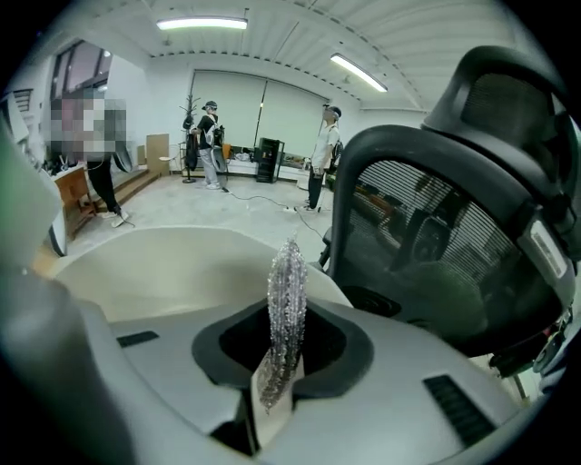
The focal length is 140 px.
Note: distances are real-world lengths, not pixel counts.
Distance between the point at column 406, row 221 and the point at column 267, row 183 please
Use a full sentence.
A string stretched from the point at column 406, row 221 to the point at column 267, row 183 would measure 3.31m.
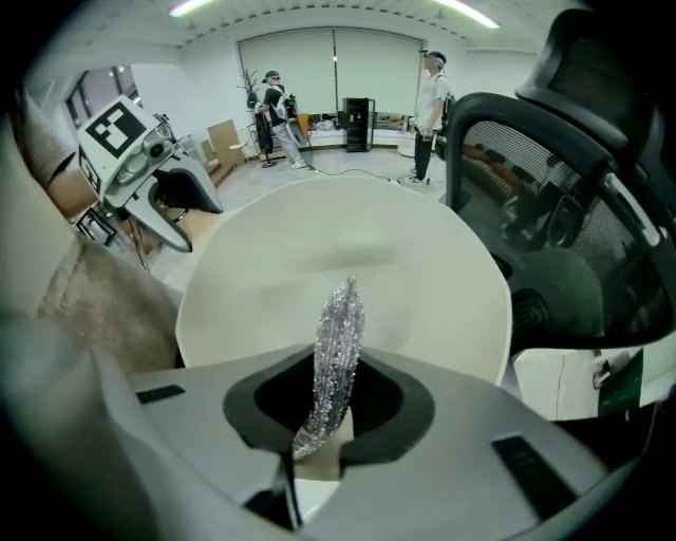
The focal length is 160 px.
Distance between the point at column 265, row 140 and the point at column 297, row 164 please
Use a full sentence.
A string stretched from the point at column 265, row 140 to the point at column 297, row 164 would measure 0.85m.
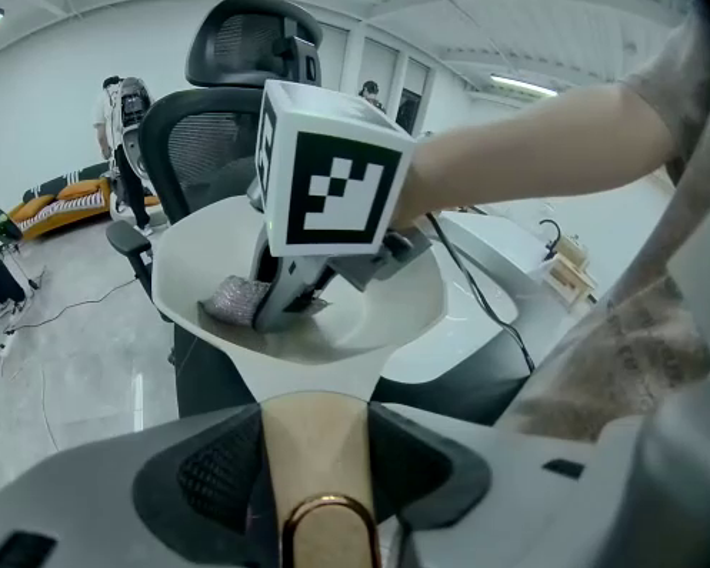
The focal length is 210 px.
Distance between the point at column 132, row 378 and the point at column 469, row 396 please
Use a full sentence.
A string stretched from the point at column 132, row 378 to the point at column 469, row 396 would measure 1.43m.
